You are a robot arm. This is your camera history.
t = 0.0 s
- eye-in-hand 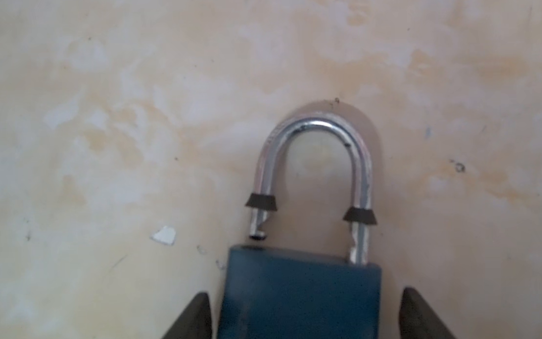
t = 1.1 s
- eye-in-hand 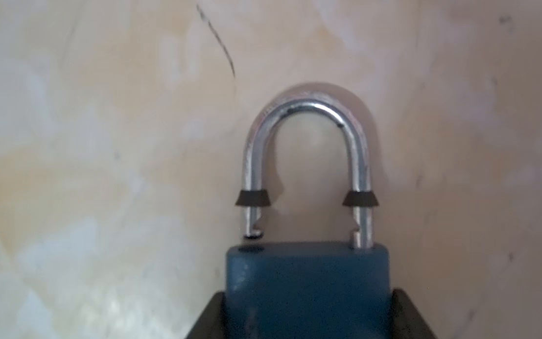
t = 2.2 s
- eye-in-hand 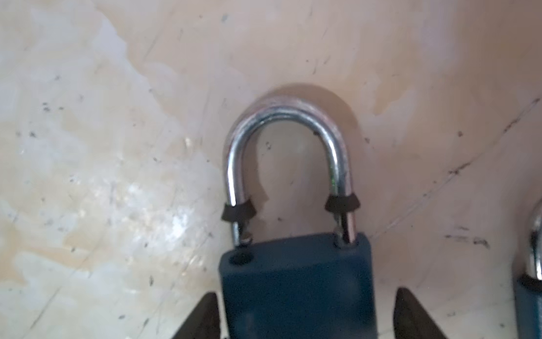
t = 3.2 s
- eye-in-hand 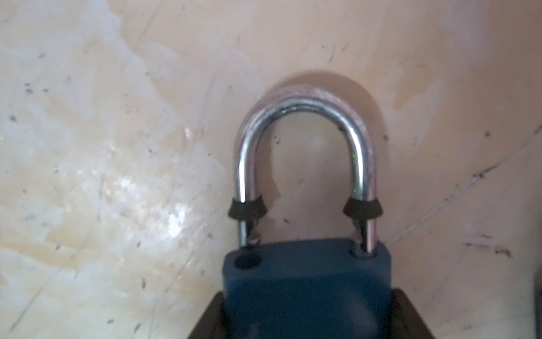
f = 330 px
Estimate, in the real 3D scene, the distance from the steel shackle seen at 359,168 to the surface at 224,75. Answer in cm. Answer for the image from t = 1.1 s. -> approx. 4.9 centimeters
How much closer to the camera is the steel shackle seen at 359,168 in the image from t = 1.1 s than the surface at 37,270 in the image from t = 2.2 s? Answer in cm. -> 2.1 centimeters
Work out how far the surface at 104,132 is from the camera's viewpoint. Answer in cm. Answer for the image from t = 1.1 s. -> approx. 10.6 centimeters
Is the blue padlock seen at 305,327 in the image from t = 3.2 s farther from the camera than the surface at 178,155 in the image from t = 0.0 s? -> no
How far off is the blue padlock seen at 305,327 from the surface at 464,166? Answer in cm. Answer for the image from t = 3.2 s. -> approx. 6.1 centimeters
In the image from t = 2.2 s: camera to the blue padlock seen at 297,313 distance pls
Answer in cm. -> approx. 9.7 centimeters
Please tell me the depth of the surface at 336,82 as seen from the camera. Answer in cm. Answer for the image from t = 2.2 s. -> approx. 9.6 centimeters
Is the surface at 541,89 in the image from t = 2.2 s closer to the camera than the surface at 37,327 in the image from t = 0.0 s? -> yes
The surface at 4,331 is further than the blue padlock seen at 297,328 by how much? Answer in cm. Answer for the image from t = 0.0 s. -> approx. 2.9 centimeters
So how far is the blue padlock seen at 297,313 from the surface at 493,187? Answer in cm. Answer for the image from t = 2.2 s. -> approx. 7.2 centimeters
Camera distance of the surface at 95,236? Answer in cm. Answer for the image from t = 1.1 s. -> approx. 10.8 centimeters
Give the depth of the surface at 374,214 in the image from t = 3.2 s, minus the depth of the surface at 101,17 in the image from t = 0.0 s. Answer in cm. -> -4.1 centimeters
